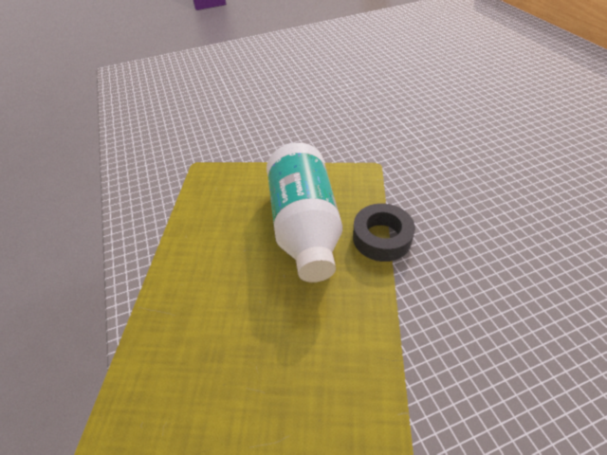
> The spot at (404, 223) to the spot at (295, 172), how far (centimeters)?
10.8
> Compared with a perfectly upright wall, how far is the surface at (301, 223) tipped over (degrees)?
54
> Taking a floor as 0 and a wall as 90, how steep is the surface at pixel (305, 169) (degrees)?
13
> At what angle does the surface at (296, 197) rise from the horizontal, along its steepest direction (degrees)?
14
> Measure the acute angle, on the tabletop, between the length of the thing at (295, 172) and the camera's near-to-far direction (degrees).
5
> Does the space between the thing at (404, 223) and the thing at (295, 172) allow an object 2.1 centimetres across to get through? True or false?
false
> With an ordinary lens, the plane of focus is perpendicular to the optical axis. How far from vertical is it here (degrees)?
49
